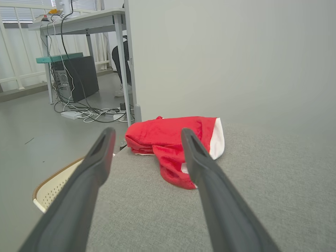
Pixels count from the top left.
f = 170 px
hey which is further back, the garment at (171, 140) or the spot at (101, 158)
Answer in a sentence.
From the camera's viewpoint, the farther of the garment at (171, 140) and the spot at (101, 158) is the garment at (171, 140).
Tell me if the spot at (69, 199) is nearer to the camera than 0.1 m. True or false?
true
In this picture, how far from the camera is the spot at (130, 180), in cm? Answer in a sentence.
Relative to the camera, the spot at (130, 180) sits at a depth of 30.2 cm.
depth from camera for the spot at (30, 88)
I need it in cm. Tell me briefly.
The spot at (30, 88) is at a depth of 218.1 cm.
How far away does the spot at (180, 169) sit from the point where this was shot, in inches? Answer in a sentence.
The spot at (180, 169) appears at a camera distance of 11.8 in.
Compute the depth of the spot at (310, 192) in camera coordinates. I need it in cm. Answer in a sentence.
The distance between the lens and the spot at (310, 192) is 26.3 cm.
